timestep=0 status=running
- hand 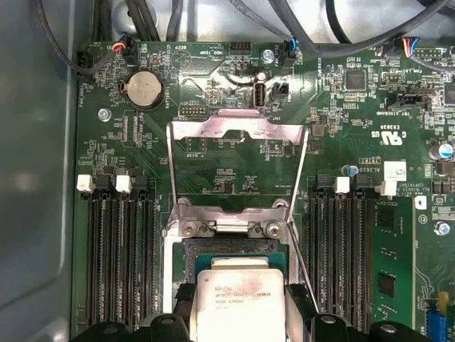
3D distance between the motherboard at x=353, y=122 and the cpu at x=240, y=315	12.3 cm
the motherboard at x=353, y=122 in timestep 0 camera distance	18.5 cm
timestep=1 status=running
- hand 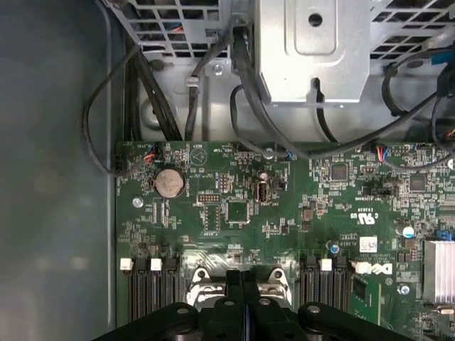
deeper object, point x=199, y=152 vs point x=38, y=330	point x=199, y=152
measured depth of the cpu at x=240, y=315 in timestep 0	15.4 cm
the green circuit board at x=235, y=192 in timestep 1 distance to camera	20.5 cm
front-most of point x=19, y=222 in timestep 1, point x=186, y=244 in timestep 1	point x=19, y=222 in timestep 1
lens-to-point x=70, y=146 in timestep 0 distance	17.8 cm
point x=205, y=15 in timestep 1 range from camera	15.1 cm
